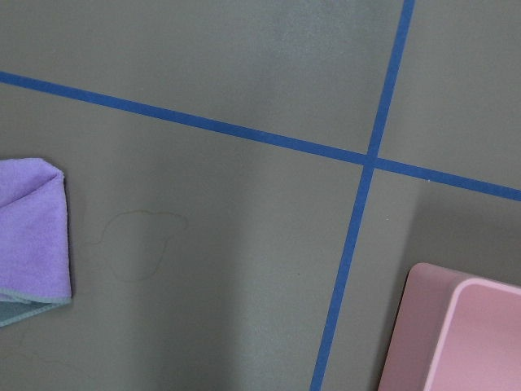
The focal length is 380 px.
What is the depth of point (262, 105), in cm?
35.0
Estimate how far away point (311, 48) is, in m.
0.35
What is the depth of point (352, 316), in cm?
35.4
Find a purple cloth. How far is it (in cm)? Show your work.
Pixel: (35, 278)
Edges: (35, 158), (35, 314)
Apparent size = 314 − 158 = 156 px
Physical size ≈ 14.7 cm
Depth = focal length × physical size ÷ apparent size = 380 × 14.7 ÷ 156 = 35.8 cm
